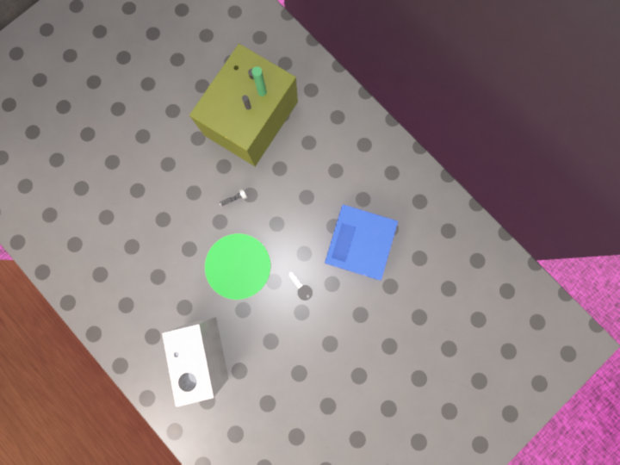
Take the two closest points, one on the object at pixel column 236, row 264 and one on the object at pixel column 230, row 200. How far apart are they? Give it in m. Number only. 0.040
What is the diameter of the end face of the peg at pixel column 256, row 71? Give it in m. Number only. 0.011
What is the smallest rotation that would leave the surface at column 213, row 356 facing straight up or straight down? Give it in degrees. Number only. 90
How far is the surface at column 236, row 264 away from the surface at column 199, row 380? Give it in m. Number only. 0.151
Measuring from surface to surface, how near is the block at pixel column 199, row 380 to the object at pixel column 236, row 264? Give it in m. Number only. 0.029
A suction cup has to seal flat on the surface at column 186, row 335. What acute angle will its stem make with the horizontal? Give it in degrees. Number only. 90
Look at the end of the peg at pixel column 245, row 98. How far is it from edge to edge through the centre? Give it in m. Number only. 0.008
